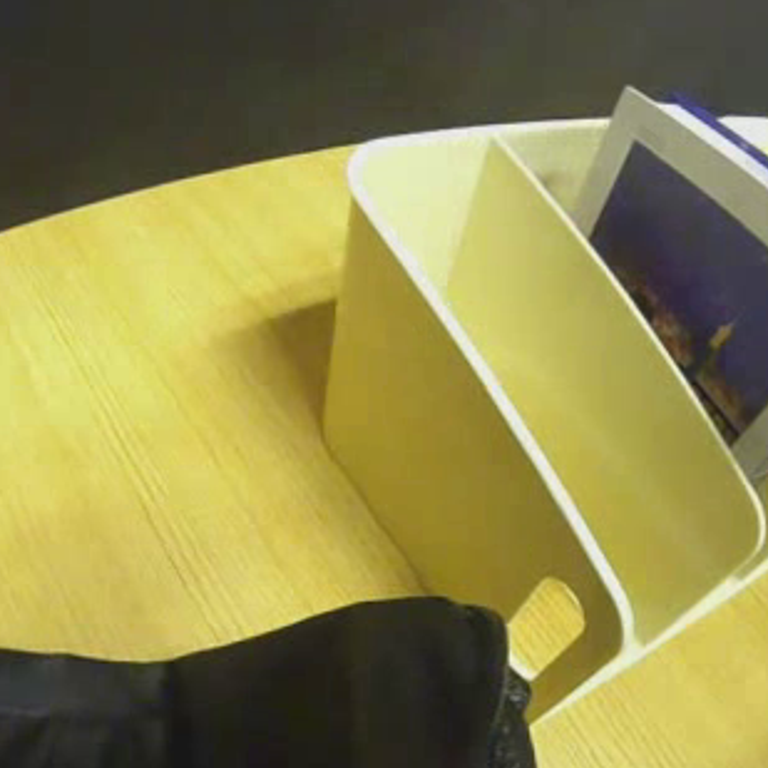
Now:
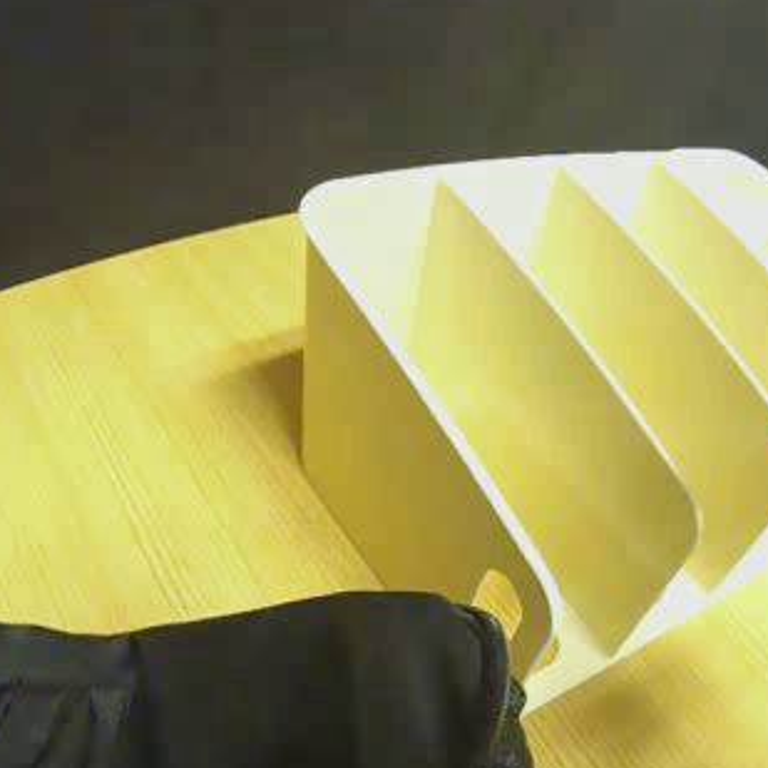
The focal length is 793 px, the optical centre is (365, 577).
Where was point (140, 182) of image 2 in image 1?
[140, 126]
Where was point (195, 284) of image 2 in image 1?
[197, 231]
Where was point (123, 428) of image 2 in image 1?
[124, 392]
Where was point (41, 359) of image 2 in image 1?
[31, 315]
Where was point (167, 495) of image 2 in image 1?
[176, 467]
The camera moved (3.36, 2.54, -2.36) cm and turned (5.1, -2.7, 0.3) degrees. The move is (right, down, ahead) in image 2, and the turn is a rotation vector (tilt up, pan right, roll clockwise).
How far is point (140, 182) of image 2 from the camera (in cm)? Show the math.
In image 1: (140, 126)
Lens distortion: too large to triangulate
Depth: about 50.4 cm
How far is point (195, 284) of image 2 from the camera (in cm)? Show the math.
In image 1: (197, 231)
Lens distortion: too large to triangulate
Depth: about 57.9 cm
